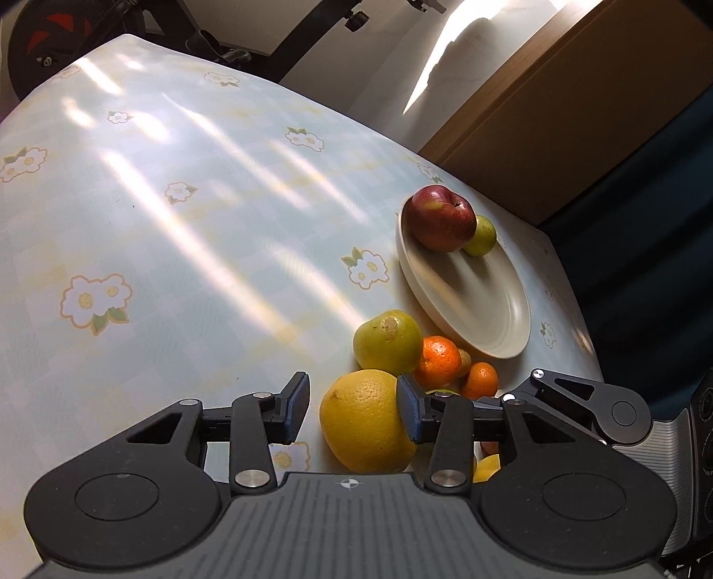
Question: Find the depth of the beige plate near (485,308). I need it in cm. Format: JSON
Answer: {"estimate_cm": 34.2}

Question: Okay, how far behind the large yellow citrus near (362,422) does the wooden cabinet near (556,101) sit (cm)? Format: JSON
Answer: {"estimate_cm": 23.4}

Question: From the camera's point of view, is the yellow-green fruit near (388,340) more than 50 centimetres away? Format: JSON
Answer: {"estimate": false}

Question: Which is the more faraway one, the table near (177,230) or the red apple near (440,218)? Format: JSON
Answer: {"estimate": "red apple"}

Question: Compare the surface at (551,151) with the surface at (252,95): which one is closer to the camera? Format: JSON
Answer: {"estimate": "surface at (252,95)"}

Question: What's the straight distance from the red apple near (440,218) over to the beige plate near (485,308) (cm)? Format: JSON
Answer: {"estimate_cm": 11.7}

Question: Which is the more faraway one, the surface at (551,56) or the surface at (532,142)? Format: JSON
Answer: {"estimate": "surface at (532,142)"}

Question: Could you estimate how far the surface at (332,281) is from the camera (cm)? Format: JSON
Answer: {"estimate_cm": 25.2}

